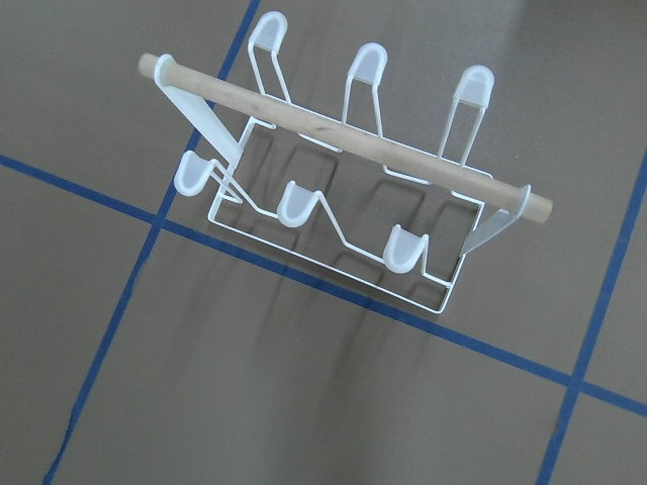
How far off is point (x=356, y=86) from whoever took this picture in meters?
0.45
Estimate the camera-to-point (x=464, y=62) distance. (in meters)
0.44
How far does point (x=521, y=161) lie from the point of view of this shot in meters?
0.42
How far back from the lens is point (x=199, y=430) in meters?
0.42
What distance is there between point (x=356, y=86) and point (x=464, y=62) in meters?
0.10
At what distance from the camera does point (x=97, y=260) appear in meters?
0.45
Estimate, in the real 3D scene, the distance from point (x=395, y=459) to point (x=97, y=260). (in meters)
0.33
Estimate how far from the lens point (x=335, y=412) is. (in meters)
0.41
